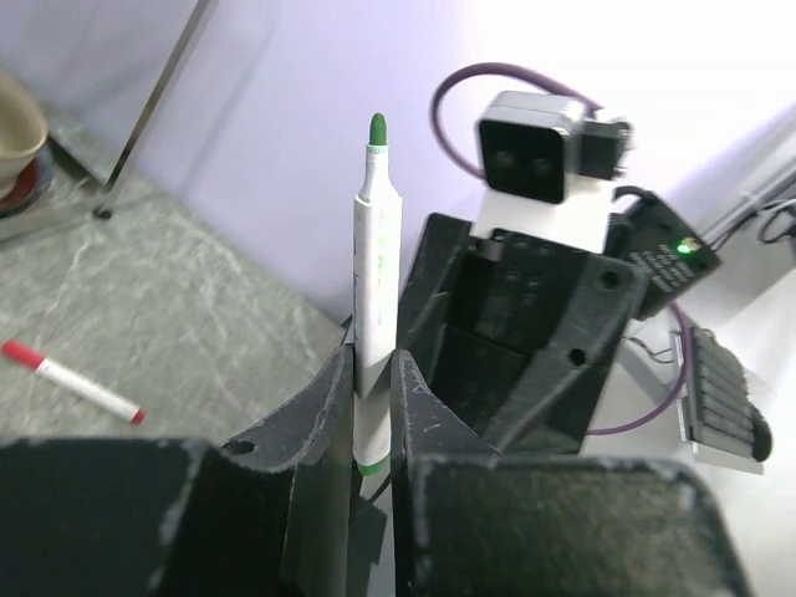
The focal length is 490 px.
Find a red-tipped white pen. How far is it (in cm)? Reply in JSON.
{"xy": [101, 397], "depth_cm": 41.9}
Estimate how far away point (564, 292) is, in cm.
20.3
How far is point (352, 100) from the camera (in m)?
0.69
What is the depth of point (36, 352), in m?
0.42
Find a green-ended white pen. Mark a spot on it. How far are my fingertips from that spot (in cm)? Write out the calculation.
Where the fingertips would meet: pixel (377, 359), depth ~ 14.9 cm
Green-ended white pen: pixel (377, 204), depth ~ 12.1 cm
Ahead = object depth - fingertip depth = 12.1 - 14.9 = -2.8 cm
Right of the fingertips ~ 0.1 cm
Down from the fingertips ~ -4.2 cm
Total distance = sqrt(ahead**2 + right**2 + down**2) = sqrt((-2.8)**2 + 0.1**2 + (-4.2)**2) = 5.0 cm
